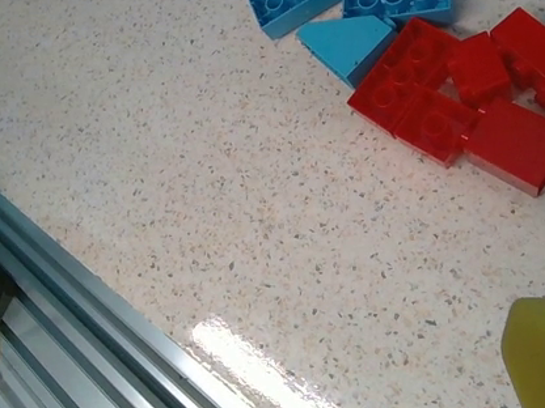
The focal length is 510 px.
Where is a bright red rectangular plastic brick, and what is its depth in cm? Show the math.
Pixel: (516, 143)
Opposite edges: (501, 178), (533, 112)
Size in pixels = sqrt((533 - 501)^2 + (178 - 112)^2) = 73 px
Actual size: about 3.5 cm
Depth = focal length * actual size / size in pixels = 510 * 3.5 / 73 = 24.5 cm
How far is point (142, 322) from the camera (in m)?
0.353
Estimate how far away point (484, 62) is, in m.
0.264
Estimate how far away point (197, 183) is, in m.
0.363
